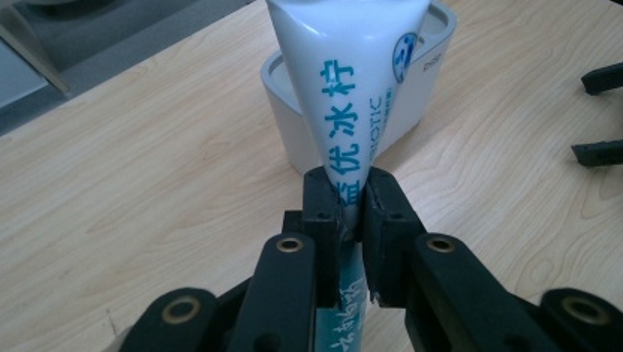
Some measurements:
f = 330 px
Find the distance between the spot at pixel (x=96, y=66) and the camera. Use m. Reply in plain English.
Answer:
It's about 1.323 metres away.
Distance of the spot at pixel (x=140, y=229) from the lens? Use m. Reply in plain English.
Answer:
I'd estimate 0.304 metres.
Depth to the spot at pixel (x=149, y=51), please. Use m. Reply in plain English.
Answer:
I'd estimate 1.343 metres.
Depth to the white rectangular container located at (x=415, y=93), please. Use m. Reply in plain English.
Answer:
Its depth is about 0.267 metres.
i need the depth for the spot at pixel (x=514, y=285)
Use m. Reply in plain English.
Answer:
I'd estimate 0.253 metres.
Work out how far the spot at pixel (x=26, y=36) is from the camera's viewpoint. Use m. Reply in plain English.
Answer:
I'd estimate 1.267 metres.
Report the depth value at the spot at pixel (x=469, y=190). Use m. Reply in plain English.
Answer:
Around 0.294 metres.
